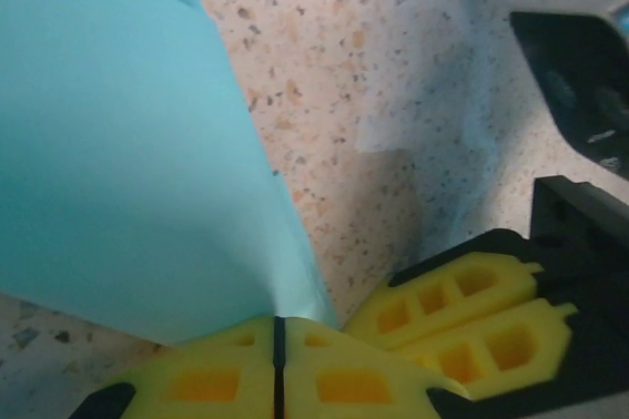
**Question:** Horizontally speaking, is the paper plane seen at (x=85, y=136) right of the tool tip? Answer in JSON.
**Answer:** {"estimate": false}

